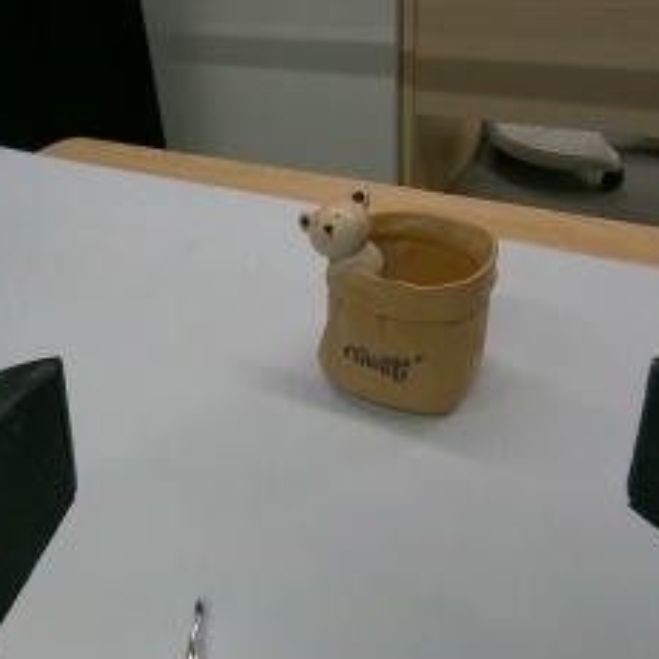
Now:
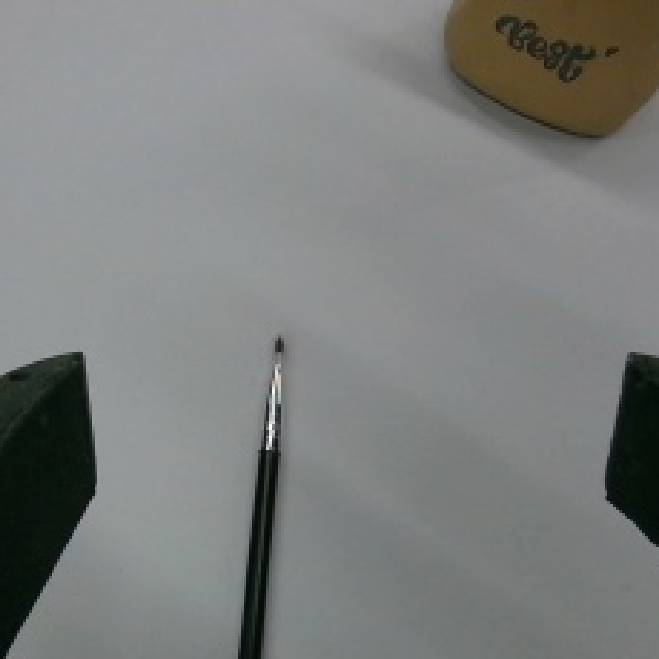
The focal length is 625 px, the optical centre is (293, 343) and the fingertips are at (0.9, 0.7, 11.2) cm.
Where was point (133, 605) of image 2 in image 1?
out of view
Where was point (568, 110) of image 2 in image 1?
[411, 399]
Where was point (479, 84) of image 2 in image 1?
[351, 390]
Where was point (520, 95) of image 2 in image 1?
[377, 394]
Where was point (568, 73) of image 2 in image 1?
[398, 375]
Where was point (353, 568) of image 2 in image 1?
out of view
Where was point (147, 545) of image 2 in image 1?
out of view
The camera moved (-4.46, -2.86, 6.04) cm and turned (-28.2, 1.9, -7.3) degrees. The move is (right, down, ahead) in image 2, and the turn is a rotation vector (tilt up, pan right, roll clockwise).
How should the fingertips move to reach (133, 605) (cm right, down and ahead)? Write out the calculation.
In image 1: out of view, so can't triangulate
Depth by eye ≈ 16.2 cm
Right of the camera = (x - centre x) · depth / focal length = (133 - 293) · 16.2 / 625 = -4.1 cm
Down from the camera = (y - centre y) · depth / focal length = (605 - 343) · 16.2 / 625 = 6.8 cm
Offset = (right, down, depth) - fingertips = (-4.1, 6.8, 16.2) - (0.9, 0.7, 11.2) = (-5.0, 6.1, 5.0) cm
If I closed now, would that point be between the fingertips? no
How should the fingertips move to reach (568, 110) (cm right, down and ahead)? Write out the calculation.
In image 1: (411, 399)
Lens distortion: small
Corrected for the turn = (411, 399) rotated by (28.2, -1.9, 7.3) degrees = (410, 93)
Parallax in x = 410 - 568 = -158 px
Pixels from centre = 410 - 293 = 117 px
Depth = (focal length · move right - pixels from centre · move ahead) / parallax = (625 · (-4.46) - 117 · 6.04) / (-158) = (-2787.5 - 706.68) / (-158) = -3494.18 / (-158) = 22.1 cm
Right of the camera ≈ 9.9 cm
Down from the camera ≈ -8.4 cm
Offset = (right, down, depth) - fingertips = (9.9, -8.4, 22.1) - (0.9, 0.7, 11.2) = (9.0, -9.1, 10.9) cm
If I closed now, would that point be between the fingertips? no
